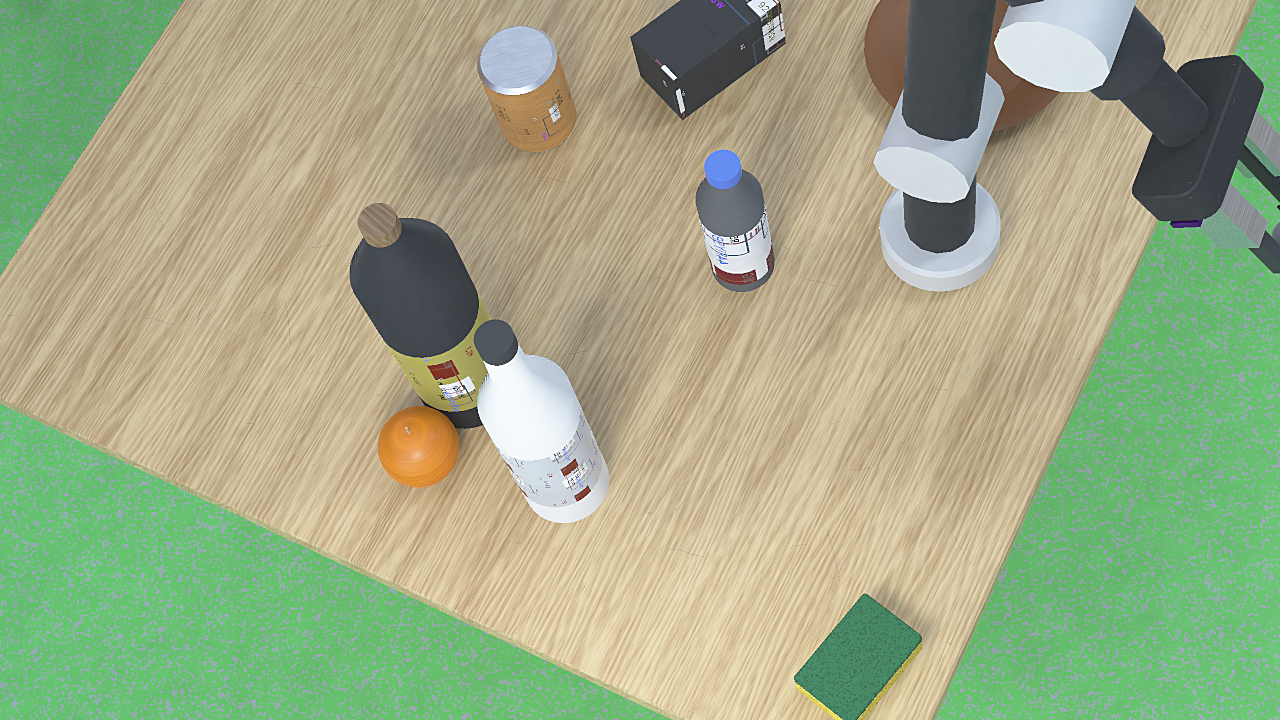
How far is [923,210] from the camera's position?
163.1 cm

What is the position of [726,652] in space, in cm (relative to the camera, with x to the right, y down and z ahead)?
(7.2, 24.3, 161.0)

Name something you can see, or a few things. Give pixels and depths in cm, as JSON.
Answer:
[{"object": "box", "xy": [705, 48], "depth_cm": 177.4}]

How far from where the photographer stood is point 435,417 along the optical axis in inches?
65.93

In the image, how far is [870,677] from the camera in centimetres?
155.3

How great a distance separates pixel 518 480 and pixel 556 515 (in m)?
0.068

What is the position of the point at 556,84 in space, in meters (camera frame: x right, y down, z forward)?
(-0.076, -0.250, 1.760)

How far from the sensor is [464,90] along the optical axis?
1876 mm

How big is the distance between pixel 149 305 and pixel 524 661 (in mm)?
770

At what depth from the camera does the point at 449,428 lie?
5.504 feet

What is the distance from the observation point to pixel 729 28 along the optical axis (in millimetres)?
1779

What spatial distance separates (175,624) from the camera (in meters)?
2.474

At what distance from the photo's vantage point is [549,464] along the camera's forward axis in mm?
1555

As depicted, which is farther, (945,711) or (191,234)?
(945,711)

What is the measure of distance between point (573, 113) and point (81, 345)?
0.510 meters

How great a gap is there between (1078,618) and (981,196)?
0.783 metres

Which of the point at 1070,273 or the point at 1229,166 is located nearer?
the point at 1229,166

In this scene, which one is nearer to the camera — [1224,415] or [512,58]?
[512,58]
